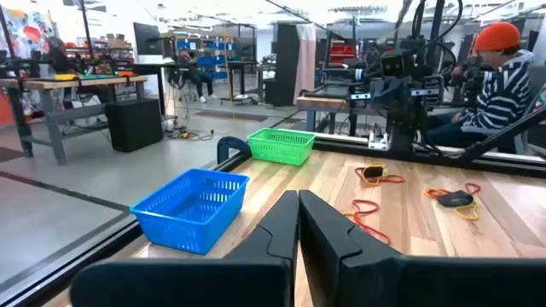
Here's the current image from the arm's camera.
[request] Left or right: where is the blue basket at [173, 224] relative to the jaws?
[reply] Left
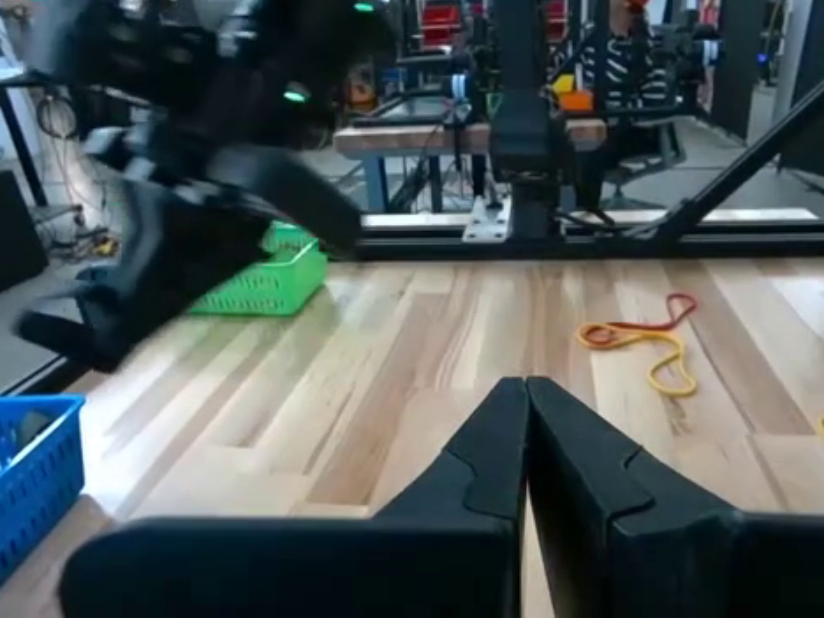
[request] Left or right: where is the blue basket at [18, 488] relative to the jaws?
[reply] Left
